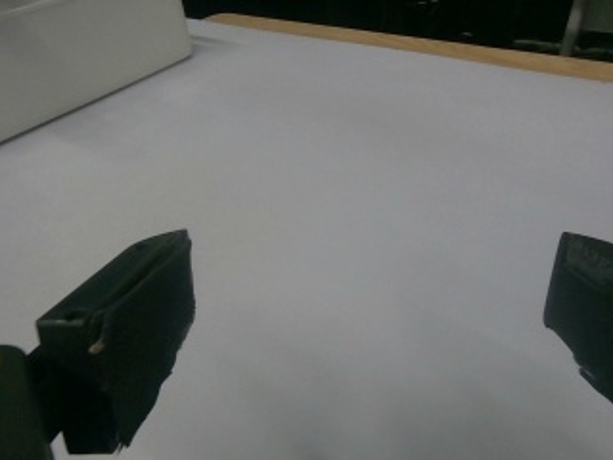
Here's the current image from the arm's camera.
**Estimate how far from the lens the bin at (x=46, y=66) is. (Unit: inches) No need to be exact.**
The range from the camera to the bin at (x=46, y=66) is 15 inches.

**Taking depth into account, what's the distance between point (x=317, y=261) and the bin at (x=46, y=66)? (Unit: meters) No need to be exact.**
Point (x=317, y=261) and the bin at (x=46, y=66) are 0.32 meters apart.

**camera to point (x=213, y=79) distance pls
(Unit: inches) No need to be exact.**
The range from the camera to point (x=213, y=79) is 17 inches.

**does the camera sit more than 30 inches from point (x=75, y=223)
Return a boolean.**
False

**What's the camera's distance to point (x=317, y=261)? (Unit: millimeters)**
In this image, the depth of point (x=317, y=261) is roughly 231 millimeters.

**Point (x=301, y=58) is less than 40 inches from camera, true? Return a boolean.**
True

